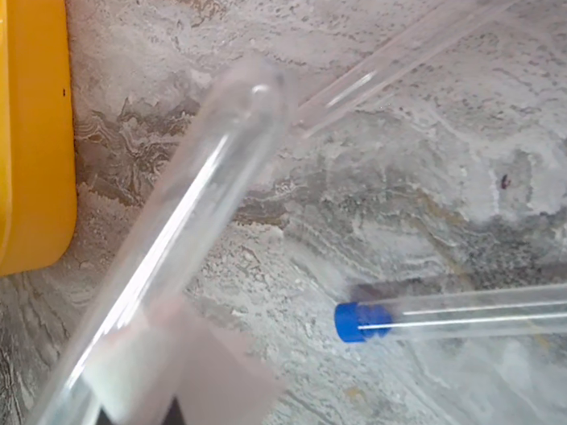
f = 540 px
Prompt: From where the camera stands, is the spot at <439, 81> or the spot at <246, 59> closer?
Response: the spot at <439, 81>

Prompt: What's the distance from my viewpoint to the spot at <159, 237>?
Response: 0.101m

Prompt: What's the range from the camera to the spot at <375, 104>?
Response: 0.265m

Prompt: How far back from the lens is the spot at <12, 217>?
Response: 0.324m

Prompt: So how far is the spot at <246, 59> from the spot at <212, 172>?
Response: 0.220m

